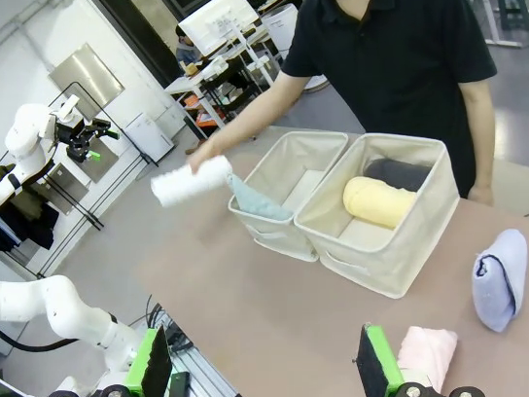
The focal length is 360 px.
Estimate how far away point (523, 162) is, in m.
1.54
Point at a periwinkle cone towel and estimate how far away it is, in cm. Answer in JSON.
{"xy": [499, 273], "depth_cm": 38.8}
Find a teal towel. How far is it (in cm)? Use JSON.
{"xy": [252, 201], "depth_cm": 79.4}
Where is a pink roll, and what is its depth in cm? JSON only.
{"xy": [427, 349], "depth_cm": 46.8}
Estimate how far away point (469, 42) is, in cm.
53.5
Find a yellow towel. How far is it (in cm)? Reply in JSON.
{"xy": [379, 203], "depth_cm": 67.2}
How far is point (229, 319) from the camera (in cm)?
81.6
